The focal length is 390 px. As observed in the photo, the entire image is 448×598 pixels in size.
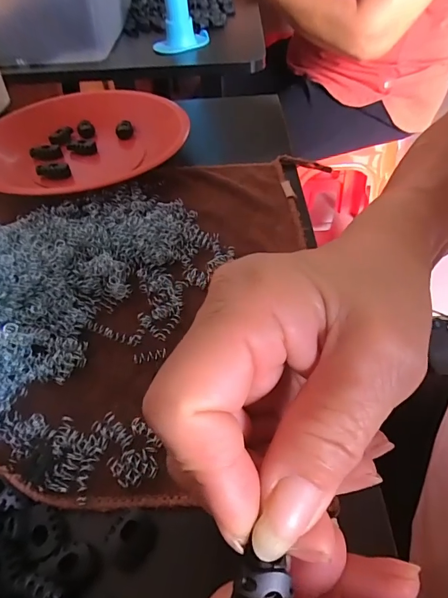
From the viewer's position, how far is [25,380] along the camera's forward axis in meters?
0.216

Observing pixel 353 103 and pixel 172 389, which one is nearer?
pixel 172 389

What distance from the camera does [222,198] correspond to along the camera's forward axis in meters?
0.325

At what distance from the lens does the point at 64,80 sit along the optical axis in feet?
1.884

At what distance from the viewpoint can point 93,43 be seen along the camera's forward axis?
1.942ft

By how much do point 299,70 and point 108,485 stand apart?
0.936 m

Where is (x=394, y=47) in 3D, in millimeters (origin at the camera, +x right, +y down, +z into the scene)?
(317, -468, 734)

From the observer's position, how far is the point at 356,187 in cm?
137.4

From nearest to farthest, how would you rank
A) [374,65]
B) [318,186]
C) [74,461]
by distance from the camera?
[74,461] → [374,65] → [318,186]

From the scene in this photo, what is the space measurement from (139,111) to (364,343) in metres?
0.384

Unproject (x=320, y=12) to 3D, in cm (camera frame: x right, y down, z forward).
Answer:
(17.1, -50.8, 70.0)

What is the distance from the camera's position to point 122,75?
1.833ft

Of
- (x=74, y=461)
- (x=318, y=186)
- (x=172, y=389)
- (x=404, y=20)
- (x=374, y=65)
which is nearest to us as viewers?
(x=172, y=389)

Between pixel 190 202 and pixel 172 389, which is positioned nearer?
pixel 172 389

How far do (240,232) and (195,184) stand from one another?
0.071m

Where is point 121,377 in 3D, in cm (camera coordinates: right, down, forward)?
(-5.7, 4.4, 22.1)

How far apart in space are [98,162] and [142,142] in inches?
1.91

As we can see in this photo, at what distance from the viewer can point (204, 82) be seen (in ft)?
1.857

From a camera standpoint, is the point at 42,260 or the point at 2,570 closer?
the point at 2,570

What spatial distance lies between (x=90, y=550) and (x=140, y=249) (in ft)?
0.570

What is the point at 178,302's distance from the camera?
9.82 inches

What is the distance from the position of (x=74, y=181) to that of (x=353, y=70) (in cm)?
68.6

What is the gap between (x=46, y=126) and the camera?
15.76 inches
